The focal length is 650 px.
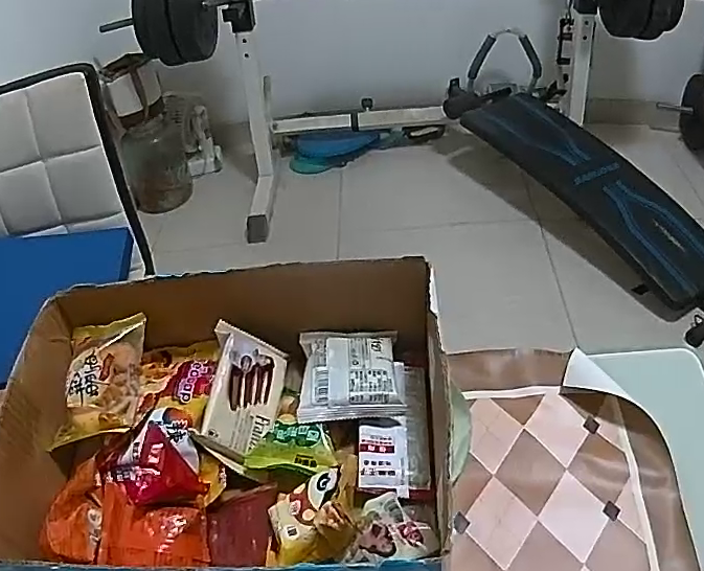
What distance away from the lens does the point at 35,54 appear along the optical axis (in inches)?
56.29

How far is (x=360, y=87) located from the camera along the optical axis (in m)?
2.126

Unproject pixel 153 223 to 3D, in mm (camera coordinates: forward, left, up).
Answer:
(2049, 651, 218)

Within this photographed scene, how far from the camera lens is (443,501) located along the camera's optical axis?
1.216 feet

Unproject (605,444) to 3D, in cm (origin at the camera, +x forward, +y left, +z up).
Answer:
(47.8, -20.3, -12.5)

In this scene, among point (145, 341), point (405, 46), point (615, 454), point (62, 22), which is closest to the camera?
point (615, 454)

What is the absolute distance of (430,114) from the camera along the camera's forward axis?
2.109m

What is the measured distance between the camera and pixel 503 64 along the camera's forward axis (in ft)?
6.643

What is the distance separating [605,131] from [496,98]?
20.06 inches

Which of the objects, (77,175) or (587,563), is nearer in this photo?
(587,563)

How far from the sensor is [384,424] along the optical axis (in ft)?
1.605

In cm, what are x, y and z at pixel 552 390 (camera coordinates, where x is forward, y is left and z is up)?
(52.1, -16.9, -8.7)

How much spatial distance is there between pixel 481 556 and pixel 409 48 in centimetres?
187.7

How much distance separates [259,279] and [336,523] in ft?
0.672

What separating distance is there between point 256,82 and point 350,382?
5.136 feet

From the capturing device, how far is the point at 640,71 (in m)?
2.095

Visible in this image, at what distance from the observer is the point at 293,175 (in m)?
2.137

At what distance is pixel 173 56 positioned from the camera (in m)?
1.643

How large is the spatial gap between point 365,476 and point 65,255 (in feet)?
2.695

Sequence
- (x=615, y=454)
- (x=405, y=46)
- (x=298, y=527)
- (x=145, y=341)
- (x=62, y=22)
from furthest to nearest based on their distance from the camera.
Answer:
1. (x=405, y=46)
2. (x=62, y=22)
3. (x=145, y=341)
4. (x=615, y=454)
5. (x=298, y=527)

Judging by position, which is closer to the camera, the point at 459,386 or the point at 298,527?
the point at 298,527

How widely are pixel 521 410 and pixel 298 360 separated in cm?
19.7

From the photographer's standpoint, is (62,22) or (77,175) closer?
(77,175)
